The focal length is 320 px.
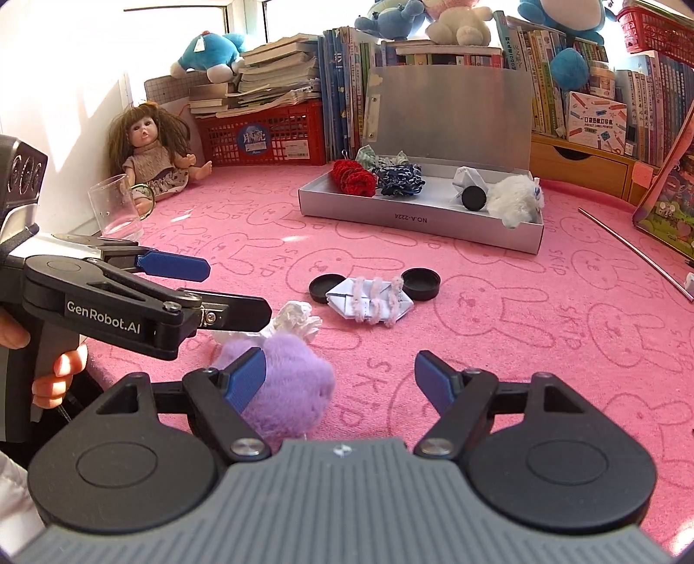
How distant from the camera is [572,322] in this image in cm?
21.7

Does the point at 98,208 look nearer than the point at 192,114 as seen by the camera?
Yes

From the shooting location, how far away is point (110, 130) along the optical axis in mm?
521

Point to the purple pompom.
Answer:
[286,382]

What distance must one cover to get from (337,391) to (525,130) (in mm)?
507

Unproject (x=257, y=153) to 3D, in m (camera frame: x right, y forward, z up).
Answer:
(-0.204, 0.719, 0.294)

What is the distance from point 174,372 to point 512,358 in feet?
0.804

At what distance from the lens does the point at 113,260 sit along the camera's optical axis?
0.178 meters

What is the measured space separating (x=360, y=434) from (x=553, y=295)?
0.211m

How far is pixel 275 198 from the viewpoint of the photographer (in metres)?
0.498

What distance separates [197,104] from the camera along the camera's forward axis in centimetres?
69.6

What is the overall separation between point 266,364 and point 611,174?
2.031ft

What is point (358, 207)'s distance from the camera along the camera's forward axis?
0.376 metres

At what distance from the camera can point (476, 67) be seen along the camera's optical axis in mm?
452

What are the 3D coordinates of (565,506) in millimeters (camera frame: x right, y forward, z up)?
(37, 33, -38)

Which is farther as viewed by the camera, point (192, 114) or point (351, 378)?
point (192, 114)

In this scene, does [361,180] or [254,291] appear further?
[361,180]

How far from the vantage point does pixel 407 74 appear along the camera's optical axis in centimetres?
51.8
